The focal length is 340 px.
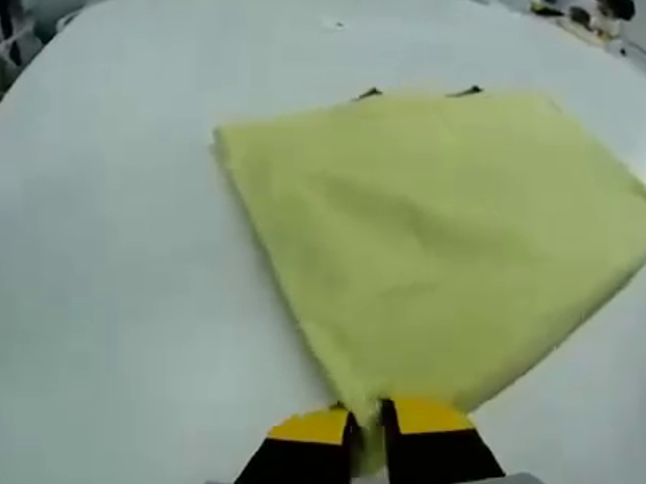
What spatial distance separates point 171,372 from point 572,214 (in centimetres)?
24.7

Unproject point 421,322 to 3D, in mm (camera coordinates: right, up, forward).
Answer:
(40, -33, 132)

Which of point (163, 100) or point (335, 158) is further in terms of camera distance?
point (163, 100)

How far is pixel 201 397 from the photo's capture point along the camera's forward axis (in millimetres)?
121

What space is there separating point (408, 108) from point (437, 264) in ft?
0.492

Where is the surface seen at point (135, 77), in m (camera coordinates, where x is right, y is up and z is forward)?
(-0.193, 0.163, 0.278)

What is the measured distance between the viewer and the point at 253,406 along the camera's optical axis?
0.397 ft

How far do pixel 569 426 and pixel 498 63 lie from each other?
44.2 centimetres

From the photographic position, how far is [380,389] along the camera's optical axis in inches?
4.57

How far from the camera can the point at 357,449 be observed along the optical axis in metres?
0.105

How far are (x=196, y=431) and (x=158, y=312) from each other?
56 millimetres

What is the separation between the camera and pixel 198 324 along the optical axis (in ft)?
0.460

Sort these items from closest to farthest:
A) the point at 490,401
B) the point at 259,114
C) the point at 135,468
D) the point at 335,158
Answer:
the point at 135,468, the point at 490,401, the point at 335,158, the point at 259,114

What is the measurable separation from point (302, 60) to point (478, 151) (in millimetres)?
196

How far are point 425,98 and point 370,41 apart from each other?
0.512 ft

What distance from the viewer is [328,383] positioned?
0.126 m

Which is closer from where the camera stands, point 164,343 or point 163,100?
point 164,343

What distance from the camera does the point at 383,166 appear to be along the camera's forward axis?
187 mm

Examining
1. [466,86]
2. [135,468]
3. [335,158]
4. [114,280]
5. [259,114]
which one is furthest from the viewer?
[466,86]

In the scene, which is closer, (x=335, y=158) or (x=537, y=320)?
(x=537, y=320)

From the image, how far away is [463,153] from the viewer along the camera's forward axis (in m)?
0.205

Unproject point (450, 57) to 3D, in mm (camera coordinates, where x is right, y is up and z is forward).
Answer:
(152, 230, 356)

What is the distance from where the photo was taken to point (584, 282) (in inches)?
5.86
